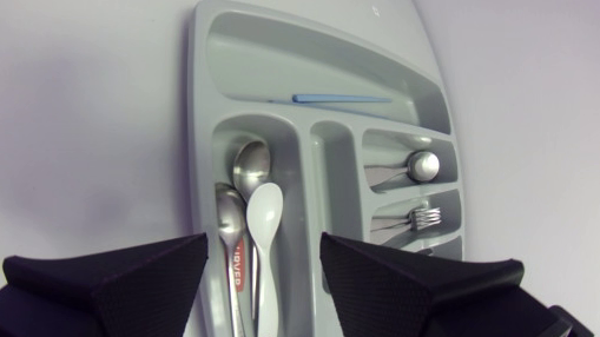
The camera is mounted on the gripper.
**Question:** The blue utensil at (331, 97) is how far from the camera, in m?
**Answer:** ~0.259m

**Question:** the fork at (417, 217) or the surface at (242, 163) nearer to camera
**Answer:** the surface at (242, 163)

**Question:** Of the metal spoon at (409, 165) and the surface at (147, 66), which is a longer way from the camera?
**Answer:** the metal spoon at (409, 165)

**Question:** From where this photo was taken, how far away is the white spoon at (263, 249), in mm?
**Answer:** ~178mm

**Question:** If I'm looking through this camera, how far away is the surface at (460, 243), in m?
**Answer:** ~0.329m

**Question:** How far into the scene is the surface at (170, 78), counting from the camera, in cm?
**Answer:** ~16.2cm

